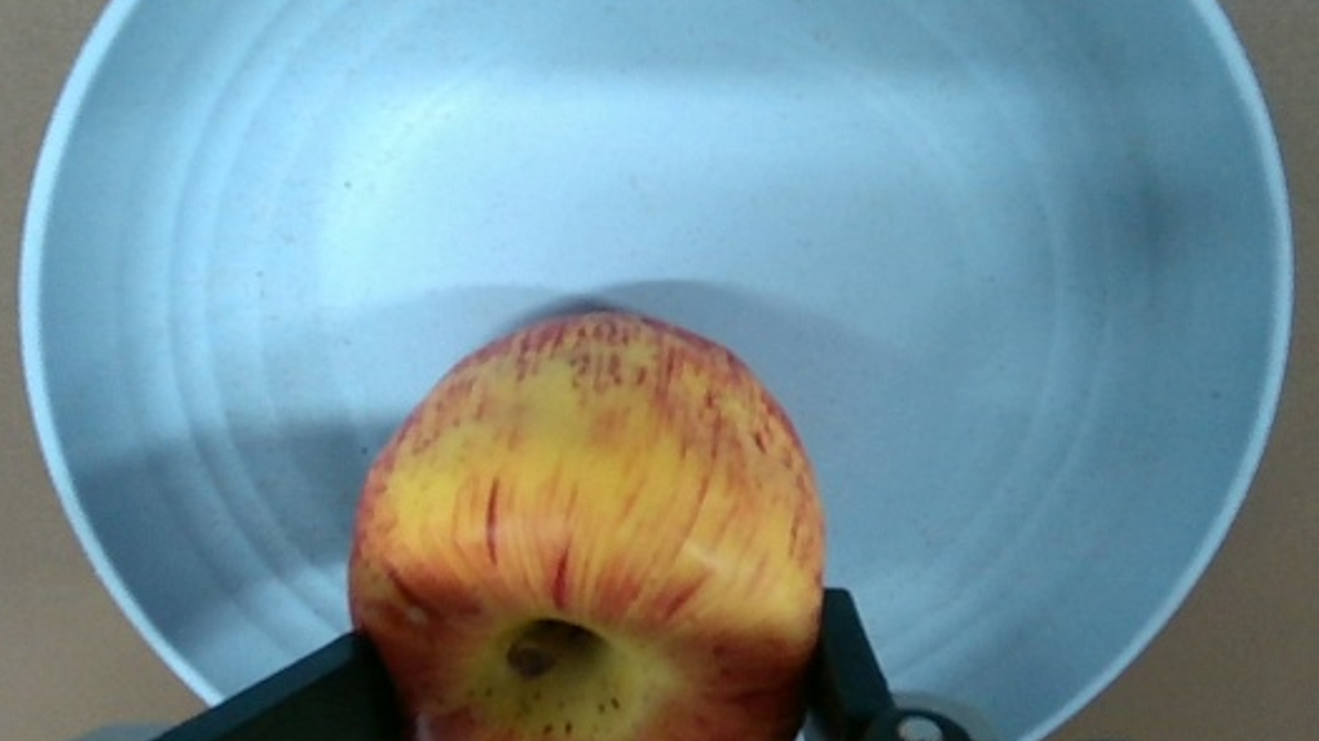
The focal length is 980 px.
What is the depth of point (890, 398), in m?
0.178
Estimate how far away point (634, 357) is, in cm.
13.7
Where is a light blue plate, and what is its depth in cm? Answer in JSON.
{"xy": [649, 61], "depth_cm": 15.5}
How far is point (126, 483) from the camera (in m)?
0.163
